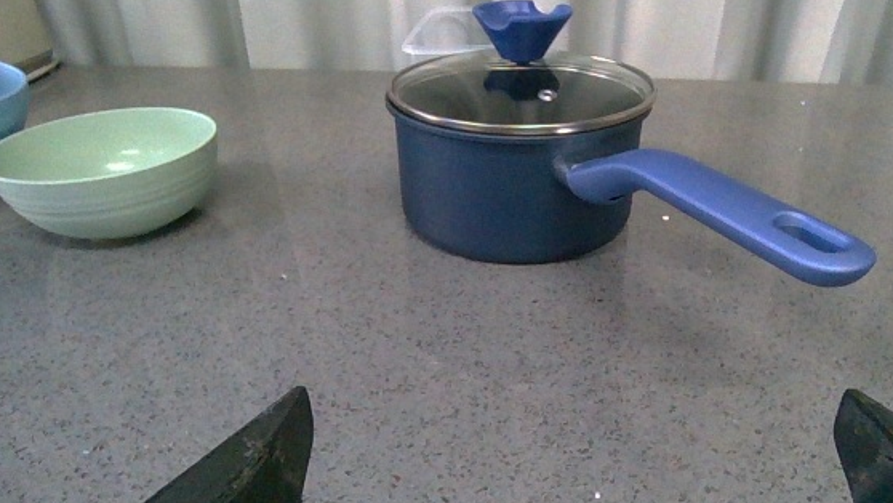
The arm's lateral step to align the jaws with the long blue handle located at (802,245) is 9.5 centimetres to the right.
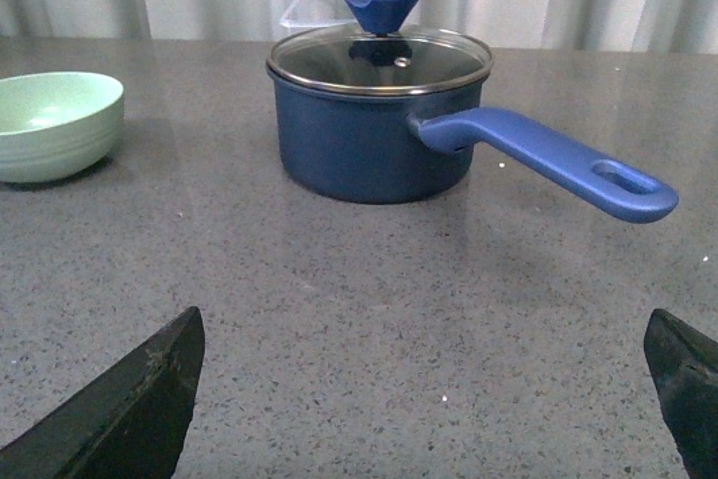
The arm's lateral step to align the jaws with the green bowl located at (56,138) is 23.1 centimetres to the left.
